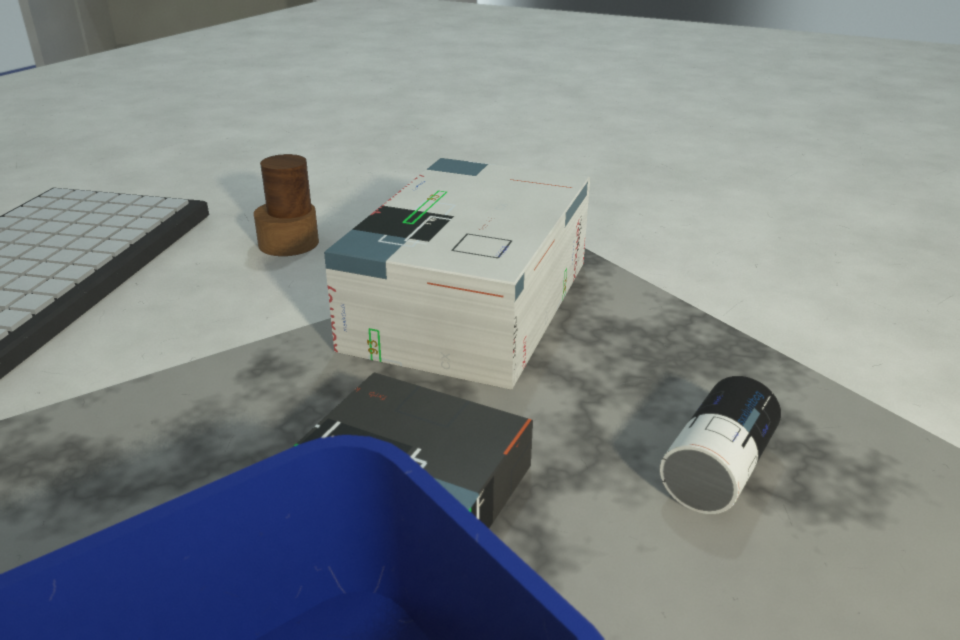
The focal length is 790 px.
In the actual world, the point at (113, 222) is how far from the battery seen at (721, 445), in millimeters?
436
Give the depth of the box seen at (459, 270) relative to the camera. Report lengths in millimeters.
387
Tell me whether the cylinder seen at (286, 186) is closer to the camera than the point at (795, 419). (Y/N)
N
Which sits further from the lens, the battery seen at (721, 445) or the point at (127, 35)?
point at (127, 35)
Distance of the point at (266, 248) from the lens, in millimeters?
544
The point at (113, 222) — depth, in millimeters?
549
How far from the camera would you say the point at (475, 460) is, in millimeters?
319
